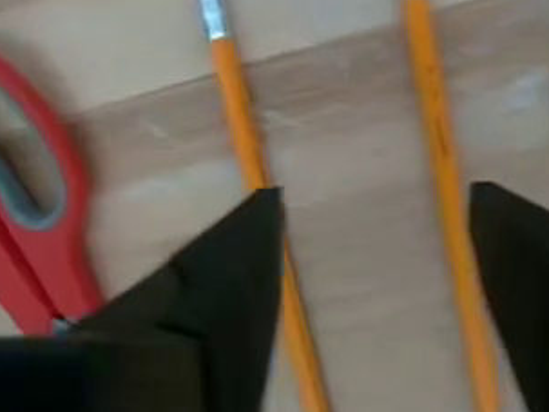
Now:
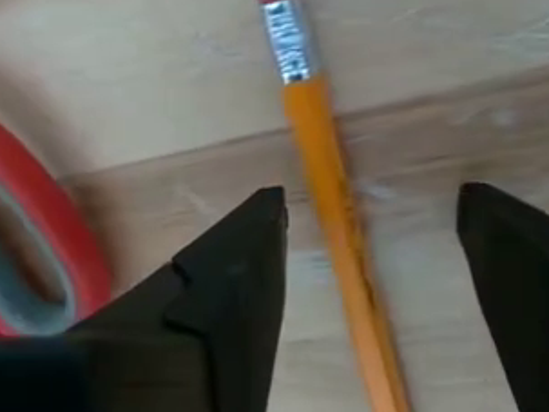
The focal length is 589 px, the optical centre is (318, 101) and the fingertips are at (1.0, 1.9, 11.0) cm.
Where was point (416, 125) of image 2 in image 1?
[292, 69]
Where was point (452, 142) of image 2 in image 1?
[313, 79]
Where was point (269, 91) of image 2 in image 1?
[200, 50]
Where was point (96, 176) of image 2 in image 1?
[86, 114]
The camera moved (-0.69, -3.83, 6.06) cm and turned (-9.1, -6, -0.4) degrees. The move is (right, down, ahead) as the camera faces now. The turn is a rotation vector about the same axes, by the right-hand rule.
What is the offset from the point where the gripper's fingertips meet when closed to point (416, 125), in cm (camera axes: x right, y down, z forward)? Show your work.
Match in image 1: (292, 69)
Lens distortion: small
Corrected for the turn = (292, 69) rotated by (9.1, 6, 0.4) degrees = (355, -27)
Disparity in y = -27 − 125 = -152 px
Pixels from centre = -27 − 101 = -128 px
Depth = (focal length × move down − pixels from centre × move ahead) ÷ disparity = (589 × (-3.83) − (-128) × 6.06) ÷ (-152) = (-2255.87 − (-775.68)) ÷ (-152) = -1480.19 ÷ (-152) = 9.7 cm
Right of the camera = (x − centre x) × depth ÷ focal length = (416 − 318) × 9.7 ÷ 589 = 1.6 cm
Down from the camera = (y − centre y) × depth ÷ focal length = (125 − 101) × 9.7 ÷ 589 = 0.4 cm
Offset = (right, down, depth) − fingertips = (1.6, 0.4, 9.7) − (1.0, 1.9, 11.0) = (0.6, -1.5, -1.3) cm
Between the fingers? no
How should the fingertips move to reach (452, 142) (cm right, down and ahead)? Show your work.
Match in image 1: (313, 79)
Lens distortion: small
Corrected for the turn = (313, 79) rotated by (9.1, 6, 0.4) degrees = (376, -16)
Disparity in y = -16 − 142 = -158 px
Pixels from centre = -16 − 101 = -117 px
Depth = (focal length × move down − pixels from centre × move ahead) ÷ disparity = (589 × (-3.83) − (-117) × 6.06) ÷ (-158) = (-2255.87 − (-709.02)) ÷ (-158) = -1546.85 ÷ (-158) = 9.8 cm
Right of the camera = (x − centre x) × depth ÷ focal length = (452 − 318) × 9.8 ÷ 589 = 2.2 cm
Down from the camera = (y − centre y) × depth ÷ focal length = (142 − 101) × 9.8 ÷ 589 = 0.7 cm
Offset = (right, down, depth) − fingertips = (2.2, 0.7, 9.8) − (1.0, 1.9, 11.0) = (1.2, -1.2, -1.2) cm
Between the fingers? maybe
